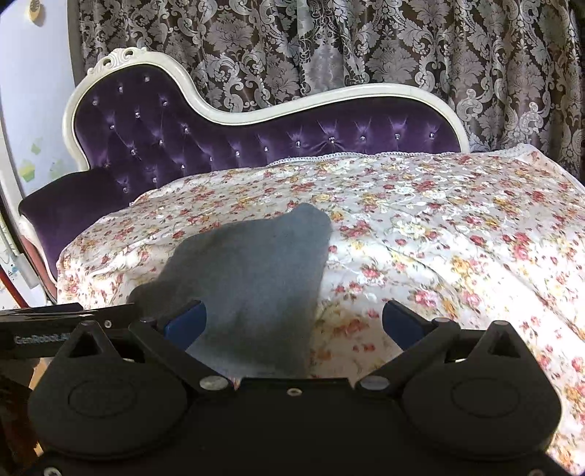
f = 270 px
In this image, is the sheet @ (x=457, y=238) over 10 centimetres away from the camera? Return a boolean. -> True
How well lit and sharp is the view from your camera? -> Brightly lit and mostly sharp
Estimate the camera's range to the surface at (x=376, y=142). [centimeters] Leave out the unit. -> 66.1
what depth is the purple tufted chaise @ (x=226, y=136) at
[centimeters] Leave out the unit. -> 74.6
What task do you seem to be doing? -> I seem to be folding or handling a grey piece of clothing or cloth.
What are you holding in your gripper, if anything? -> Nothing that can be seen
